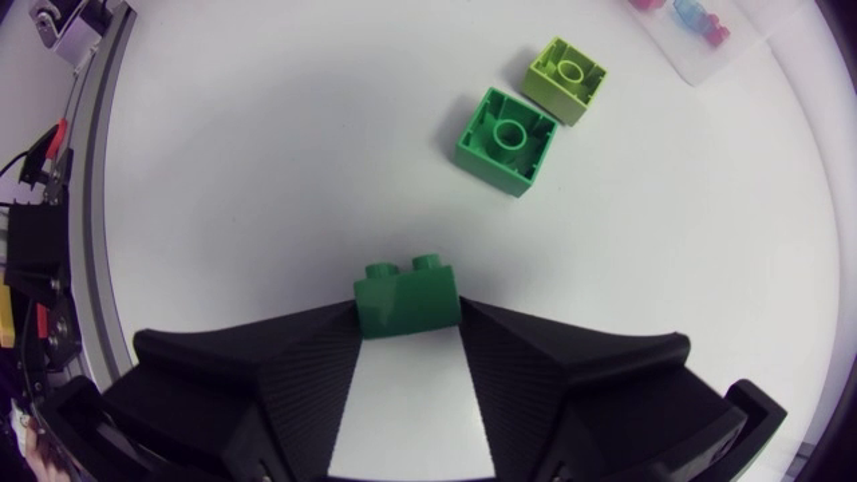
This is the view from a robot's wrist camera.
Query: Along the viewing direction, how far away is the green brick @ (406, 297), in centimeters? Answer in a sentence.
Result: The camera sees the green brick @ (406, 297) at a depth of 11.8 cm.
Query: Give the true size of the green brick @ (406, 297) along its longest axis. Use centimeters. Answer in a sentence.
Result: Taking its longest dimension, the green brick @ (406, 297) measures about 4.0 cm.
